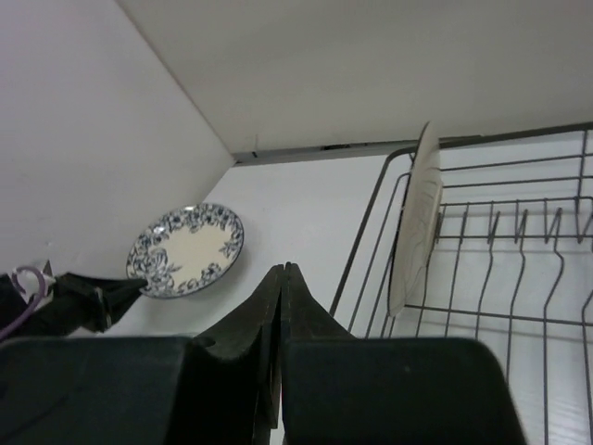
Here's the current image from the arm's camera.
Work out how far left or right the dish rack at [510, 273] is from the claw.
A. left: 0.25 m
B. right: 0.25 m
B
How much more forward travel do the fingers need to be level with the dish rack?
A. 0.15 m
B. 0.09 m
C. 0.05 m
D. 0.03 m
A
